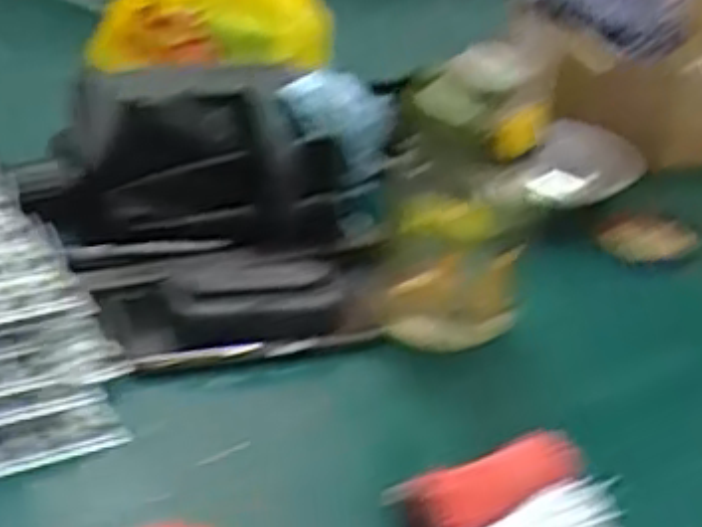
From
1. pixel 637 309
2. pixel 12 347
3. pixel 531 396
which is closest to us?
pixel 12 347

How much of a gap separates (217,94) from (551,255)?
24.6 cm

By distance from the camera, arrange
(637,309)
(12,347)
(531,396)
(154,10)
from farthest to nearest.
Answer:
(154,10) > (637,309) > (531,396) > (12,347)

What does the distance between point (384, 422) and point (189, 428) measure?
0.357 feet

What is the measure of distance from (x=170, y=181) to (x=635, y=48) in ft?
1.402

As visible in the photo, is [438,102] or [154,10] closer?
[438,102]

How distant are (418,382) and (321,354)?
0.060m

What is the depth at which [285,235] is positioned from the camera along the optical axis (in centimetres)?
74.7

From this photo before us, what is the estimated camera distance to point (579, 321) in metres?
0.699

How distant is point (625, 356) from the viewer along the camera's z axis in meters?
0.679

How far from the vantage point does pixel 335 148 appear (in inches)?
30.35

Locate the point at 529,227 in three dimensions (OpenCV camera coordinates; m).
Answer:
(0.119, -0.024, 0.776)

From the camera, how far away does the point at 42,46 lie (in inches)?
44.94

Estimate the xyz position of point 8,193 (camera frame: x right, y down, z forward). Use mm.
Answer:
(-210, -43, 676)

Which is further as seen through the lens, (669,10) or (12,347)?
(669,10)

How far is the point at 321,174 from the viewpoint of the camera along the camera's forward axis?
0.763m

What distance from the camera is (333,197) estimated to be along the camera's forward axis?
29.97 inches

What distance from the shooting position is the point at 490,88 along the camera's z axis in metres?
0.613

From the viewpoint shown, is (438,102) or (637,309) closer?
(438,102)

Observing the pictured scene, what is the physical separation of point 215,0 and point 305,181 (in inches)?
8.66

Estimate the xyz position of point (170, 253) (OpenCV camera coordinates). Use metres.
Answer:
(-0.120, -0.007, 0.735)

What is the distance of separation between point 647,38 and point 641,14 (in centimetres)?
2.4

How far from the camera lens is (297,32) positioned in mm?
904
